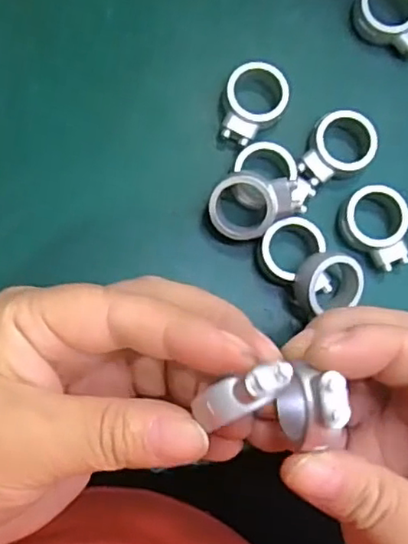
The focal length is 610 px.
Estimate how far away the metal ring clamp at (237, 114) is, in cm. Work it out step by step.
Opposite edges: (248, 62), (248, 144)
Physical size ≈ 3.4 cm
Size in the image = 144 - 62 = 82 px
Distance = focal length * physical size / size in the image = 610 * 3.4 / 82 = 25.3 cm
